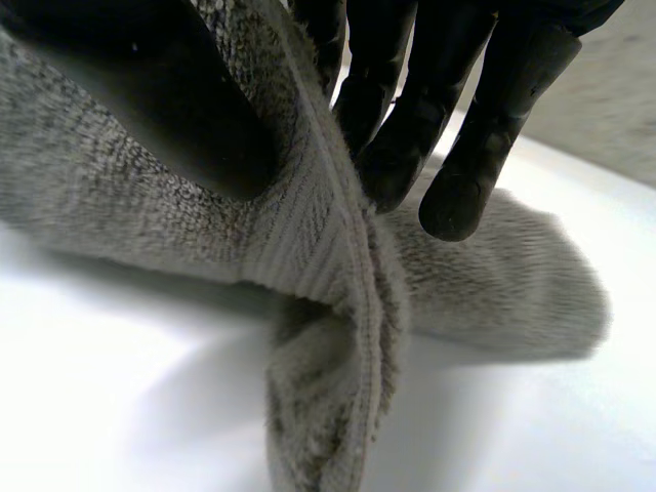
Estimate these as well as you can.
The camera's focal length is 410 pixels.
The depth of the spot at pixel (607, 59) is 0.57m.
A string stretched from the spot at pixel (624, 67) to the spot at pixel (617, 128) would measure 0.08m.
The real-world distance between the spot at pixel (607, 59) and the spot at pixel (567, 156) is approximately 0.14m.
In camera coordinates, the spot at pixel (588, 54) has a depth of 0.58m.
